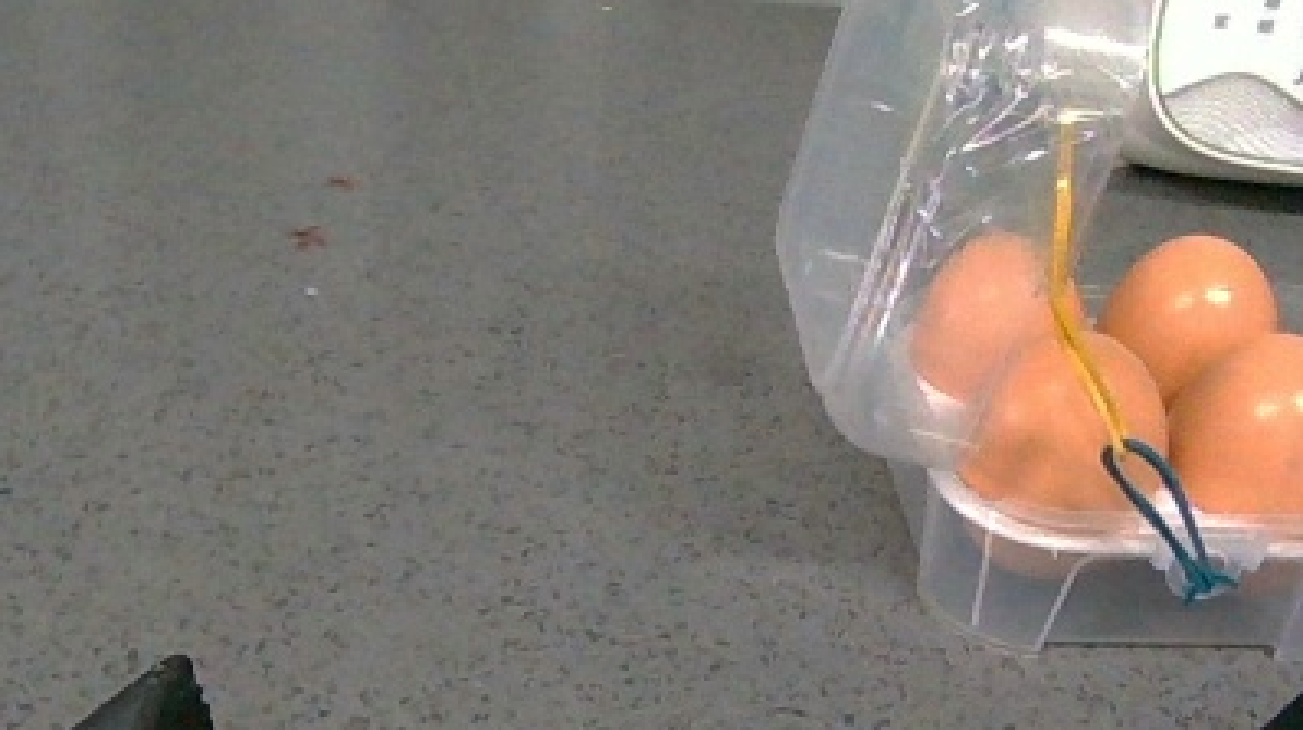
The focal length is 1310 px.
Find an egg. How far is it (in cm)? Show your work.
Pixel: (1275, 420)
Opposite edges: (1273, 335), (1273, 515)
Apparent size = 515 - 335 = 180 px
Real size ≈ 3.8 cm
Depth = focal length * real size / apparent size = 1310 * 3.8 / 180 = 27.7 cm
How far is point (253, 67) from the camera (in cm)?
59.3
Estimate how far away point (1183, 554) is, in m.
0.246
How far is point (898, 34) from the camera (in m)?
0.229
